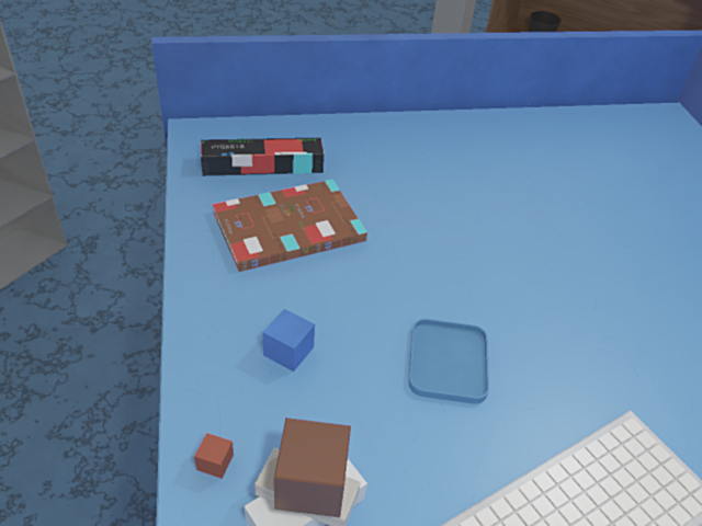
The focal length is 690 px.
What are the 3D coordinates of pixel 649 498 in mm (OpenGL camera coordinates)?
(303, -238, -695)

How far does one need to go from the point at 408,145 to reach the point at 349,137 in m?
0.099

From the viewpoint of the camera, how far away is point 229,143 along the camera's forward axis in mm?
1040

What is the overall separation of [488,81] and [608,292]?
0.468 meters

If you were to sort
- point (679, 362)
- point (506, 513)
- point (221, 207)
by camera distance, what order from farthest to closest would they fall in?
point (221, 207) > point (679, 362) > point (506, 513)

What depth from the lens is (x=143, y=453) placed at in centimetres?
156.6

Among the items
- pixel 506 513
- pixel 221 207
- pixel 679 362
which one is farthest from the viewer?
pixel 221 207

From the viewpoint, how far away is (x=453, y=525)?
660 millimetres

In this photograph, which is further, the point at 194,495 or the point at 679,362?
the point at 679,362

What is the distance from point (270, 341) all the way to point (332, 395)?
93 millimetres

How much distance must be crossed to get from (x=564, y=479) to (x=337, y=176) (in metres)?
0.558

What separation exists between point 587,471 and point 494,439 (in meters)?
0.099

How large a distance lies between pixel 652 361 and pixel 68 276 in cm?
160.2

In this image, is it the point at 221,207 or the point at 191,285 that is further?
the point at 221,207

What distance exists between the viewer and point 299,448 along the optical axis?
1.948ft

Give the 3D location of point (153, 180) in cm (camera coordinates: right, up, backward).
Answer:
(-65.5, 27.4, -226.9)

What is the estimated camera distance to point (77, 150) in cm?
235.4

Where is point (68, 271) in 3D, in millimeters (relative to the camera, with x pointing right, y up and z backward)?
(-803, -23, -1951)

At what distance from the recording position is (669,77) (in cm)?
126.5

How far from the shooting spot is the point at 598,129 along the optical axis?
1211 millimetres

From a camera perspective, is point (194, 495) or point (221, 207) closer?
point (194, 495)

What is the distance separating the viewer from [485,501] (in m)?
0.680

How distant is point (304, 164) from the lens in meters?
1.048
